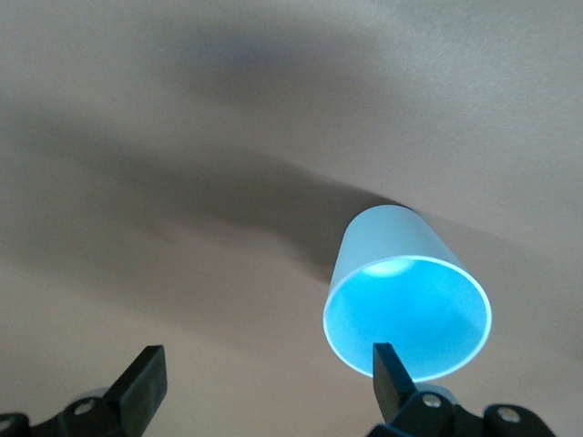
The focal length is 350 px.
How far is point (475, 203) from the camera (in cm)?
22.3
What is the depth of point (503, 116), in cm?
19.8
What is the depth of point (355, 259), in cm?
17.1
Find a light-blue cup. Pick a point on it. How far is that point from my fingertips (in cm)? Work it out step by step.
Where the fingertips would meet: at (270, 348), depth ≈ 16.4 cm
Light-blue cup: at (404, 293), depth ≈ 22.9 cm
Ahead = object depth - fingertip depth = 22.9 - 16.4 = 6.5 cm
Right of the fingertips ≈ 8.3 cm
Down from the fingertips ≈ -1.2 cm
Straight-line distance = √(ahead² + right² + down²) = √(6.5² + 8.3² + (-1.2)²) = 10.6 cm
